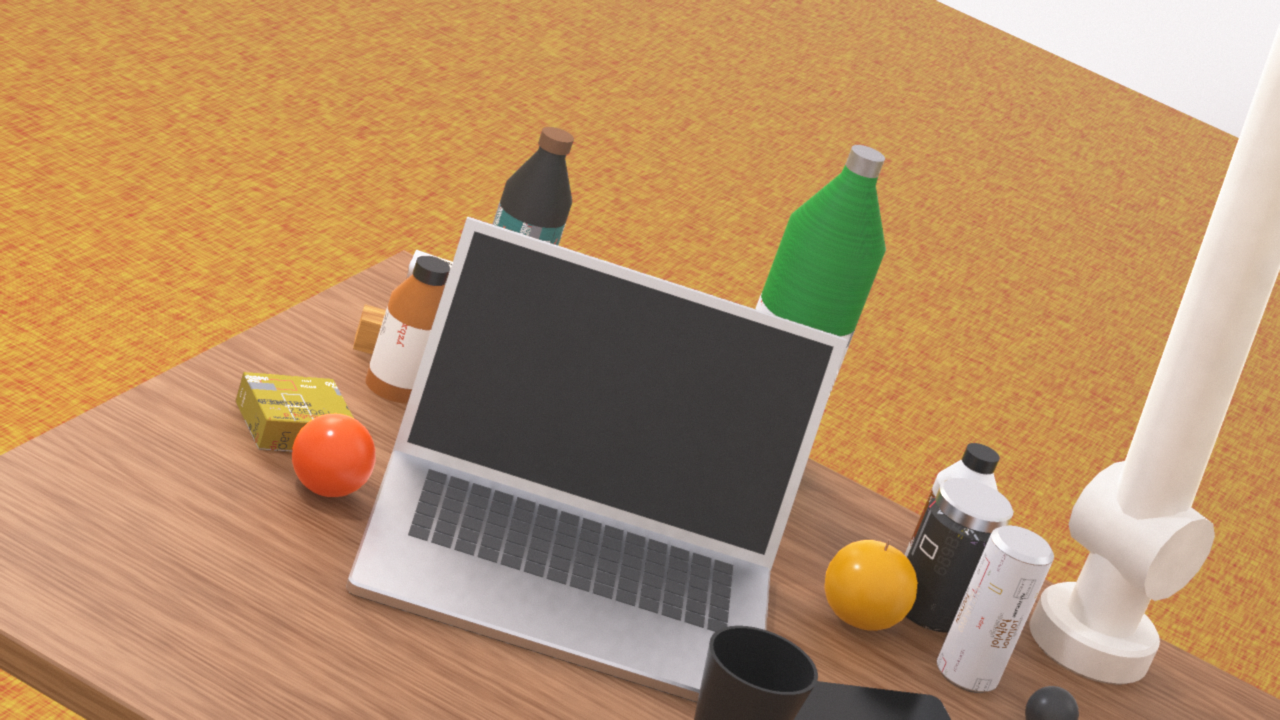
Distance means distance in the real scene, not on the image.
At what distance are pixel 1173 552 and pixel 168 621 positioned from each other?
2.727 ft

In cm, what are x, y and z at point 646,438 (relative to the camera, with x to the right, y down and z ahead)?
(0.5, 6.5, 226.8)

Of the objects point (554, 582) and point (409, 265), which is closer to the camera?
point (554, 582)

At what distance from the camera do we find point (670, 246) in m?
5.05

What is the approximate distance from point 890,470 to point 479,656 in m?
2.52

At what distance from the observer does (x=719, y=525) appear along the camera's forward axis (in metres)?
2.28

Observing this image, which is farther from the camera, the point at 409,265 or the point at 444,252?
the point at 444,252

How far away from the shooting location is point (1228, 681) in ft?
7.82

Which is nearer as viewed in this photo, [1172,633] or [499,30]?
[1172,633]

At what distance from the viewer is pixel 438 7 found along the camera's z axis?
5770mm

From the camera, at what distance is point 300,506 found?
2.16 m

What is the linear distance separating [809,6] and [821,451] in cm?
228.6

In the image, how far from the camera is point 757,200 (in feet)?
17.64

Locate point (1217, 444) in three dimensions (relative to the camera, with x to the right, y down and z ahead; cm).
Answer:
(105.7, 15.5, 502.7)

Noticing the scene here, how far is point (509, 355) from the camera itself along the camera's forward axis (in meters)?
2.26

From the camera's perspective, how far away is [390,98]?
5.25m

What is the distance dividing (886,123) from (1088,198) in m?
0.47
